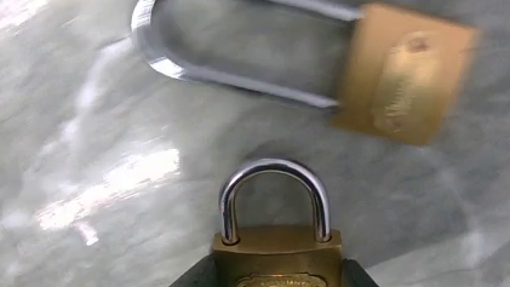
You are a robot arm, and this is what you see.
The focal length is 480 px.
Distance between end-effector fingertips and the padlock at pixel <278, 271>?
approximately 1.0 centimetres
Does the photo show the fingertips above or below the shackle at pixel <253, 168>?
below
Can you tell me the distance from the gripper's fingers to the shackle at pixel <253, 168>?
approximately 3.7 centimetres
